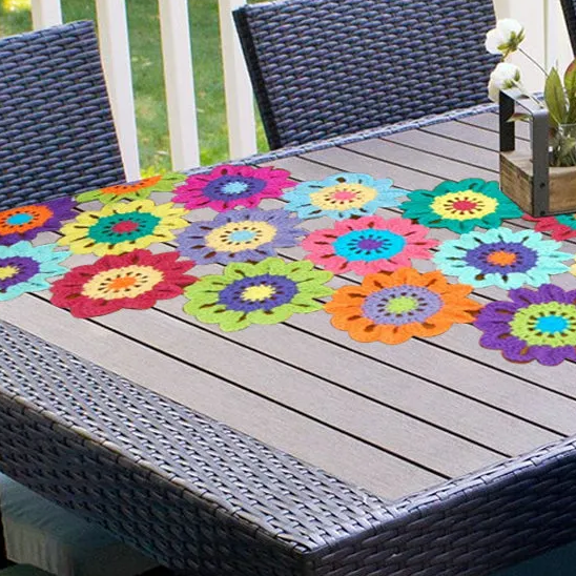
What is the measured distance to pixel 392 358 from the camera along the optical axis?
71.0 inches

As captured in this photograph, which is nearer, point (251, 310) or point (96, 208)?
point (251, 310)

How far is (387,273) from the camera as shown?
81.6 inches

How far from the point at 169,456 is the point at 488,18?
1753 millimetres

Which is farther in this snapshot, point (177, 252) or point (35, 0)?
point (35, 0)

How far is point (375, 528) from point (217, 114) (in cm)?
763

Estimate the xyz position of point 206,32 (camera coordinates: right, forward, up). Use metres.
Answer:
(-0.59, 11.00, 1.85)

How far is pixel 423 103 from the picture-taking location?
308cm

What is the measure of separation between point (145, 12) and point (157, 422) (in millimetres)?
10089

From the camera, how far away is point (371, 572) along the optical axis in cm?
143

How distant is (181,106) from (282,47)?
2.74 ft

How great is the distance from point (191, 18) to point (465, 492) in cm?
1000

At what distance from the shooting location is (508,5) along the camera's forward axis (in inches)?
156

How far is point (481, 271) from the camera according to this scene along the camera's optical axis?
2050 millimetres

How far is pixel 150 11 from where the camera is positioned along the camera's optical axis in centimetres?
1150

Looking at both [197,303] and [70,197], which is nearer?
[197,303]

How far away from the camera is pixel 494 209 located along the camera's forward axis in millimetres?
2309

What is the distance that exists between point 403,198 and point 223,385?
2.37 feet

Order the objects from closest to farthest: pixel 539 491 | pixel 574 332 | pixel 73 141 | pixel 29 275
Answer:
1. pixel 539 491
2. pixel 574 332
3. pixel 29 275
4. pixel 73 141

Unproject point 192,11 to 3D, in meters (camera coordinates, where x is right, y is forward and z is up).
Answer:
(-0.73, 11.63, 2.12)

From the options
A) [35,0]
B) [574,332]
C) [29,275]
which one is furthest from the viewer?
[35,0]

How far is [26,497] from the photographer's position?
2263 millimetres

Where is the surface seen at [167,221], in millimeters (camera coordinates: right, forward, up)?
(-188, 2366, 104)
